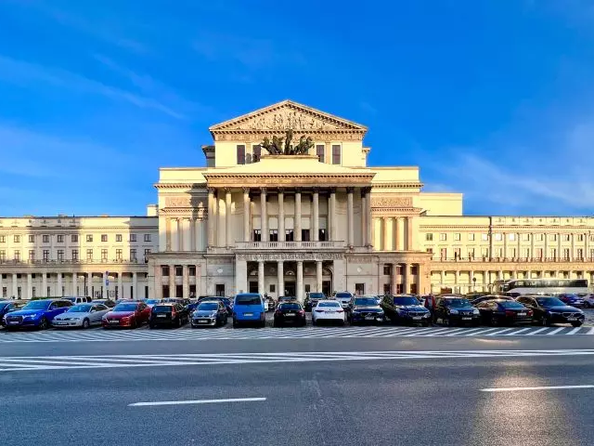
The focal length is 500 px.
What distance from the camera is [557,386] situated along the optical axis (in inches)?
411

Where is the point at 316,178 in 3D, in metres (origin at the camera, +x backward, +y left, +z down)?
(-62.12, -2.34, -5.43)

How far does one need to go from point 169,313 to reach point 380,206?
1827 inches

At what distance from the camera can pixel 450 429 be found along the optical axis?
7.42 metres

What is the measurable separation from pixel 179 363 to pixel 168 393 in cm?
371

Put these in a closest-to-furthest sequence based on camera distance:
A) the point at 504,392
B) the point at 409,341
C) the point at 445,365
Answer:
the point at 504,392, the point at 445,365, the point at 409,341

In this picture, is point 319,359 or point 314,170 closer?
point 319,359

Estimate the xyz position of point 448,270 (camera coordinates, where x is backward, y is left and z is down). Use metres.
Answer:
(-77.32, -23.14, 7.28)

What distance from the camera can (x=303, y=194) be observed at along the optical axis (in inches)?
2563

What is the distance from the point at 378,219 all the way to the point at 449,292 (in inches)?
691

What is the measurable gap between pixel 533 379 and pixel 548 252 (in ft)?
251

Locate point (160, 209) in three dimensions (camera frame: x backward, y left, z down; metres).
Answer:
(-67.24, 18.35, -1.81)

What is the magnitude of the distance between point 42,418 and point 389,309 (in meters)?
23.1

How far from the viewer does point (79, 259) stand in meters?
76.3

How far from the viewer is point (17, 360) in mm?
14532

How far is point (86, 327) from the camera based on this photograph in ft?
87.4

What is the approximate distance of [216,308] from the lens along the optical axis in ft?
88.2

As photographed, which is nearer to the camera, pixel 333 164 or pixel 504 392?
pixel 504 392

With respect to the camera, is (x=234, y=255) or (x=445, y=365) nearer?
(x=445, y=365)

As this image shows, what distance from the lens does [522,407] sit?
870 cm

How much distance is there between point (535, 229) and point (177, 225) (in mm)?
54913

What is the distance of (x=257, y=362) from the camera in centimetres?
1343

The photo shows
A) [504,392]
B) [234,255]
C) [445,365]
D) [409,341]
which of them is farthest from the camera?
[234,255]
